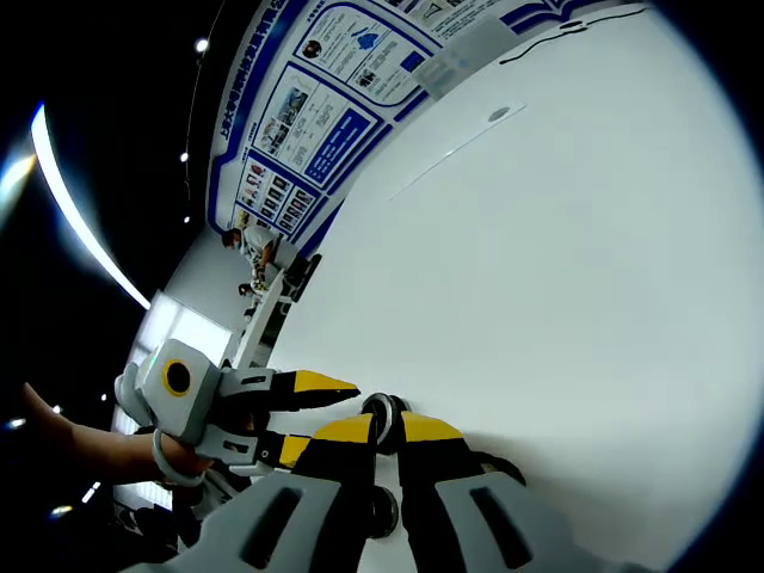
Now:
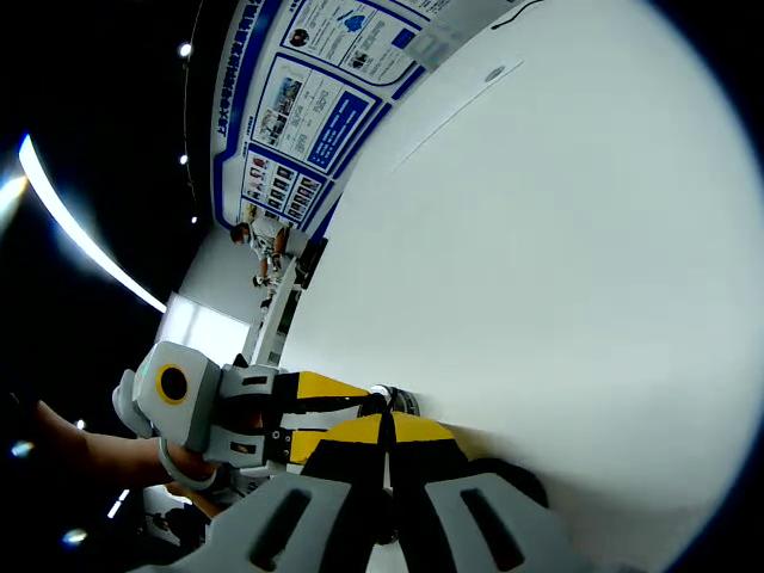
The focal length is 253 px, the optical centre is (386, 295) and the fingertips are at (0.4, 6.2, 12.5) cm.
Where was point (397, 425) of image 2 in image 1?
[406, 424]
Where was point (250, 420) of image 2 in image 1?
[242, 422]
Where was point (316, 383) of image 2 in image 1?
[314, 380]
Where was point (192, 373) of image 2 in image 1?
[196, 370]
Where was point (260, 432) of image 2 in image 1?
[252, 434]
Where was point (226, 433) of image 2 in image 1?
[220, 432]
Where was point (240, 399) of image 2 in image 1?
[238, 397]
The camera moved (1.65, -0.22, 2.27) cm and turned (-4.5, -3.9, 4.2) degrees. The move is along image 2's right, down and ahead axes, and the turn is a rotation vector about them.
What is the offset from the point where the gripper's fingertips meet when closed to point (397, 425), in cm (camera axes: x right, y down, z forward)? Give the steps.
In image 1: (406, 424)
Lens distortion: small
Corrected for the turn = (406, 424) rotated by (4.5, 3.9, -4.2) degrees = (431, 399)
Parallax in x = 431 - 397 = 34 px
Pixels from centre = 431 - 386 = 45 px
Depth = (focal length * move right - pixels from centre * move ahead) / parallax = (253 * 1.65 - 45 * 2.27) / 34 = (417.45 - 102.15) / 34 = 315.3 / 34 = 9.3 cm
Right of the camera ~ 0.4 cm
Down from the camera ~ 5.3 cm
Offset = (right, down, depth) - fingertips = (0.4, 5.3, 9.3) - (0.4, 6.2, 12.5) = (0.0, -0.9, -3.2) cm
Would closing now pinch that exact spot? maybe
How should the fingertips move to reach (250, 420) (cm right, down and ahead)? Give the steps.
In image 1: (242, 422)
Lens distortion: too large to triangulate
Depth by eye ~ 16.7 cm
Right of the camera ~ -11.2 cm
Down from the camera ~ 10.3 cm
Offset = (right, down, depth) - fingertips = (-11.2, 10.3, 16.7) - (0.4, 6.2, 12.5) = (-11.6, 4.1, 4.2) cm
Would closing now pinch that exact spot? no
